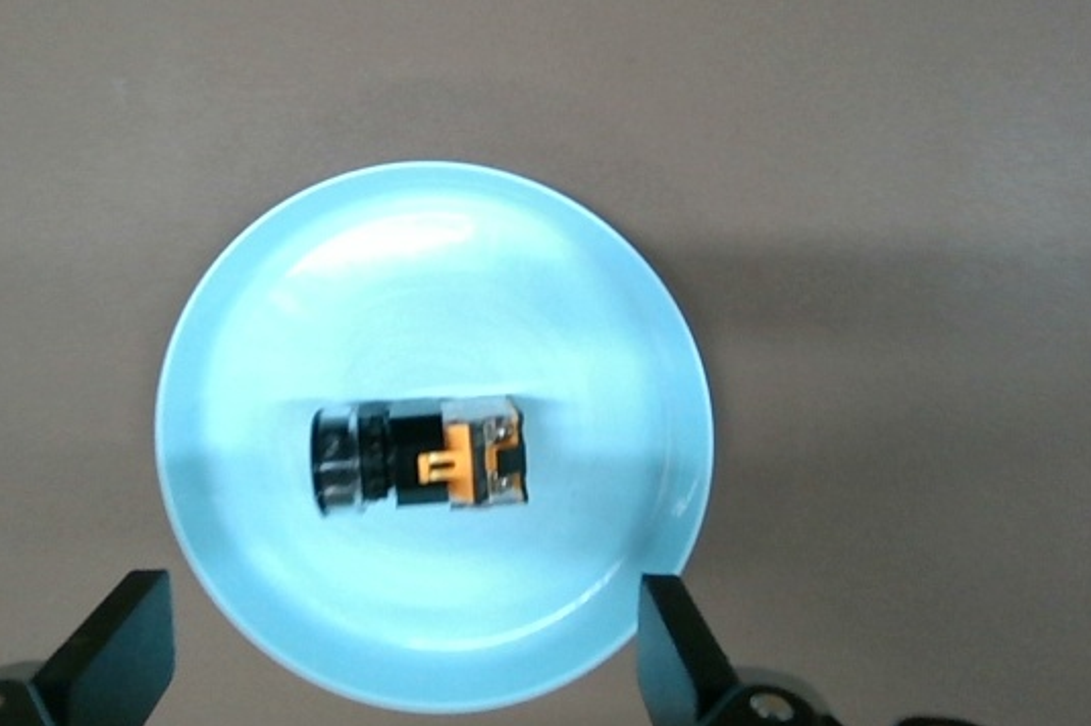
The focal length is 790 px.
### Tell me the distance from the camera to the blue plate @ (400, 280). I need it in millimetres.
Approx. 268 mm

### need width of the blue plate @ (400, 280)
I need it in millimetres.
Approx. 184 mm

